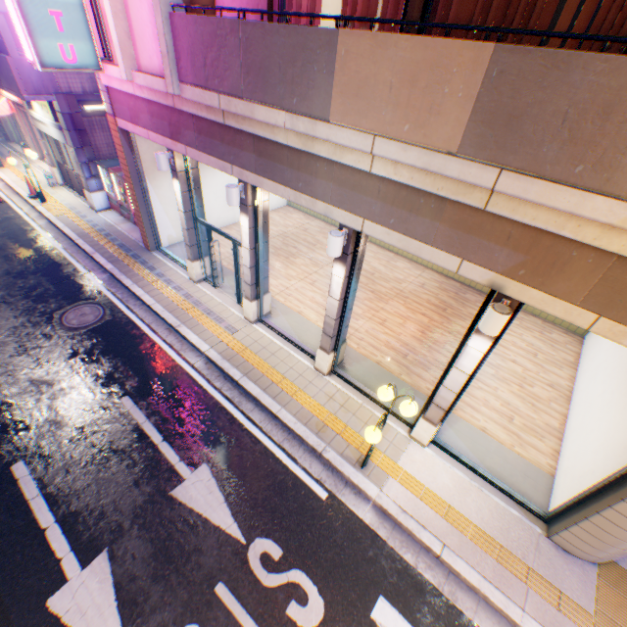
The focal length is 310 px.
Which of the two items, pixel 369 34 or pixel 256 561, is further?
pixel 256 561

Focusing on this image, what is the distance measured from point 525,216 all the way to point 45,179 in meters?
21.6

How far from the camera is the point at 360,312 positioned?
1062cm

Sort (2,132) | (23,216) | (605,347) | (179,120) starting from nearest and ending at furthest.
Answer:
(179,120) < (605,347) < (23,216) < (2,132)

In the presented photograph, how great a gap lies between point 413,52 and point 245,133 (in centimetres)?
366

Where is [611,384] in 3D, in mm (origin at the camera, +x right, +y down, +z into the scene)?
(6509, 1550, 6840)

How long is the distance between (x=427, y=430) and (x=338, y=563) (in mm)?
3051

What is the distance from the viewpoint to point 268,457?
686 centimetres

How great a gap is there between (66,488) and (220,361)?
3.90 meters

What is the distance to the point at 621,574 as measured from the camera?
18.6 ft

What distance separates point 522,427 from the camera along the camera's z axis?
25.6ft

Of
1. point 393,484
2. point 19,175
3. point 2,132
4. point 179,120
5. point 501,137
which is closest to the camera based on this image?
point 501,137

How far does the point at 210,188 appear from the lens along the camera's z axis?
12.8m

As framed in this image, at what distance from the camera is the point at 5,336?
8.65m

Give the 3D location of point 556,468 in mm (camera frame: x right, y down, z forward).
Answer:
(5400, 3444, 6953)

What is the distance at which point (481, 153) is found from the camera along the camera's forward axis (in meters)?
3.74

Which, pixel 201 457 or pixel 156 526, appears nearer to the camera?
pixel 156 526

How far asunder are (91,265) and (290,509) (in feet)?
35.8

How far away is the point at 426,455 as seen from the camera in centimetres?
702

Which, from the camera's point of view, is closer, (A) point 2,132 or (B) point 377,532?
(B) point 377,532

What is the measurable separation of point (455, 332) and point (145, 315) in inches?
390

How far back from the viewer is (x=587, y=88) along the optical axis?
2973 mm

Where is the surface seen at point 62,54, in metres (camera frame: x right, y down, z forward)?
(-5.74, -5.92, 7.16)
